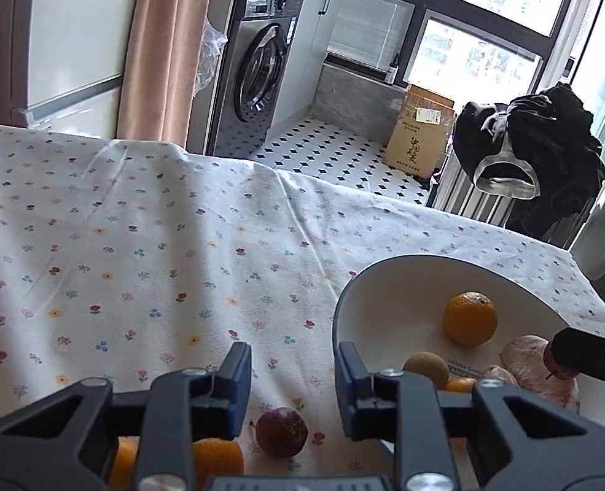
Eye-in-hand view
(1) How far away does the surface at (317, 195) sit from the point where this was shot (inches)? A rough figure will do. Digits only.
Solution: 17
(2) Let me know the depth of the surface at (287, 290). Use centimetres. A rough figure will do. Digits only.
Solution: 32
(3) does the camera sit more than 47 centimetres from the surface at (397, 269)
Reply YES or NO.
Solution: NO
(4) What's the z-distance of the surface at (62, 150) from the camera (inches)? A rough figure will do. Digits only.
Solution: 15
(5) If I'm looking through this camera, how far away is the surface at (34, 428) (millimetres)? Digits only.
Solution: 72
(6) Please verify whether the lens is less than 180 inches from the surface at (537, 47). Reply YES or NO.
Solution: YES
